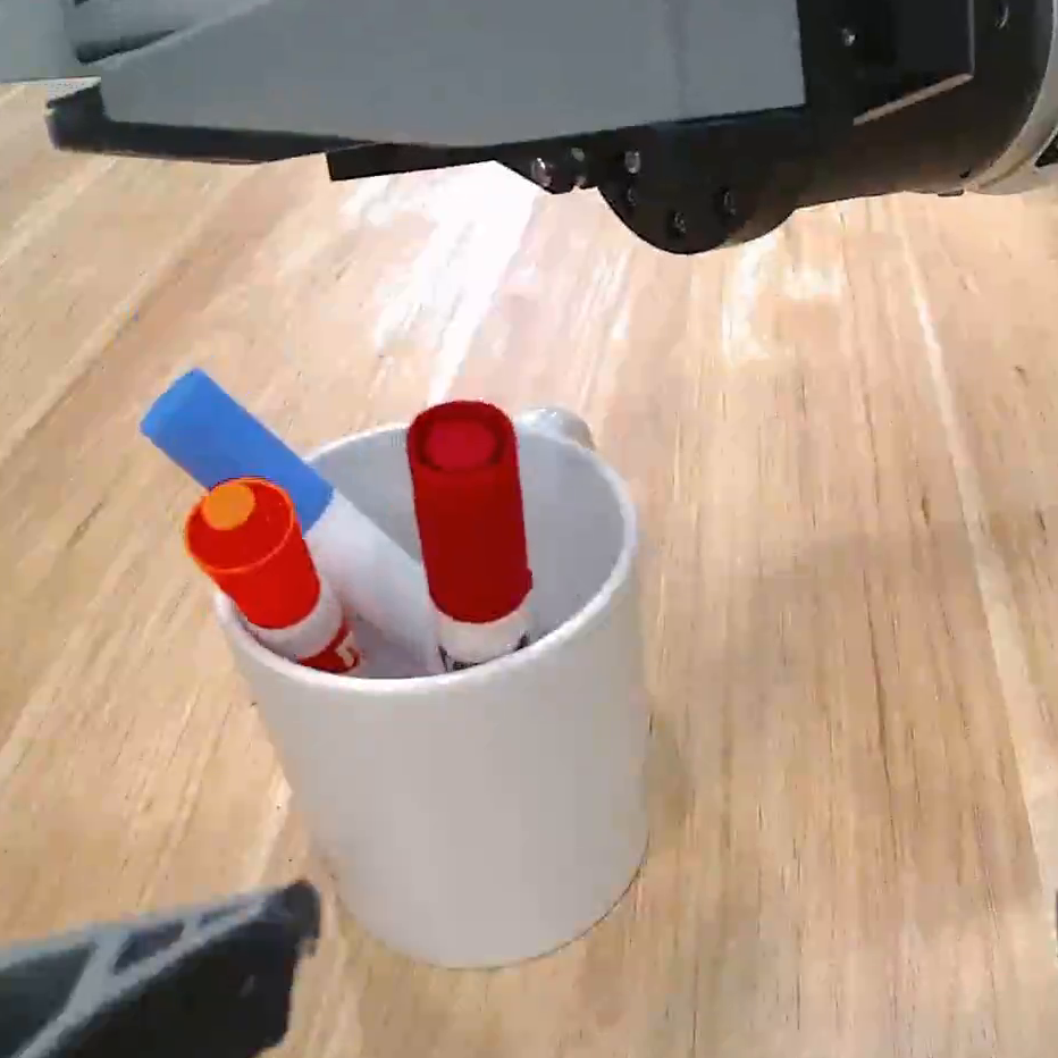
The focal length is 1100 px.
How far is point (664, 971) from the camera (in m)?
0.25
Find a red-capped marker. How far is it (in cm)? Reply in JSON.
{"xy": [464, 512], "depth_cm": 16.8}
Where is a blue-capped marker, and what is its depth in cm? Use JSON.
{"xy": [243, 453], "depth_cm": 18.5}
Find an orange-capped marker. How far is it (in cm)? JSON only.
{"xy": [252, 554], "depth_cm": 17.1}
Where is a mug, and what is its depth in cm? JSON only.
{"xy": [464, 741], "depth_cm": 19.7}
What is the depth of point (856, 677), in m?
0.32
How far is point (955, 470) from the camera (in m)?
0.39
